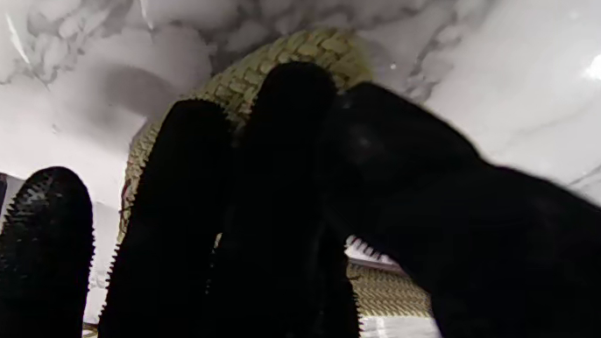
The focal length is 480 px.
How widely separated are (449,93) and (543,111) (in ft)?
0.108

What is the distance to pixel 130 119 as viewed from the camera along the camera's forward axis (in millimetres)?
136

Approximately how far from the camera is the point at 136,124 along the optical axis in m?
0.138

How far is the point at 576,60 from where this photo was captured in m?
0.138

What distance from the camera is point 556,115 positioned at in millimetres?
159

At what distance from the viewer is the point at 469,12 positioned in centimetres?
11.8

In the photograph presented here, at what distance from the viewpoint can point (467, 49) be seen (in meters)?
0.129

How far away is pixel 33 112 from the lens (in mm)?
127

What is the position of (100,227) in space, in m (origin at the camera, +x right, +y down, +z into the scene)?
(-0.090, 0.026, 0.203)

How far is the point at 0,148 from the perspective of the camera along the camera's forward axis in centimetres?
14.1

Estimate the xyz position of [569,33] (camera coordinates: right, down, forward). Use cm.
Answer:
(6.2, -3.2, 12.9)

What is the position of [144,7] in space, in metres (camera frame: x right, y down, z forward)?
(-0.034, -0.036, 0.102)

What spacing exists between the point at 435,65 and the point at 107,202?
0.128 metres

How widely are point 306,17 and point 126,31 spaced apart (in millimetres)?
41

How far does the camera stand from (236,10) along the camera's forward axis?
0.107 m

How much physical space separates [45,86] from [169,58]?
3.5 cm
